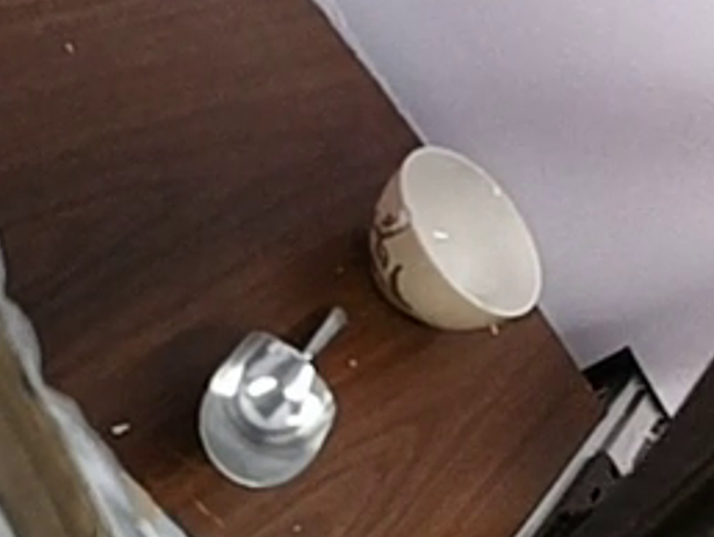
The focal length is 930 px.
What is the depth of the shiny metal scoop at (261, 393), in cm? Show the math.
True size ≈ 6.1 cm
Endpoints: (208, 387), (332, 402)
Size in pixels = sqrt((332 - 208)^2 + (402 - 387)^2) = 125 px
Depth = focal length * true size / size in pixels = 930 * 6.1 / 125 = 45.4 cm
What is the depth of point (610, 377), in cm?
72.0
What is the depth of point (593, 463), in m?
0.636
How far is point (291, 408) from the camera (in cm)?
43.8
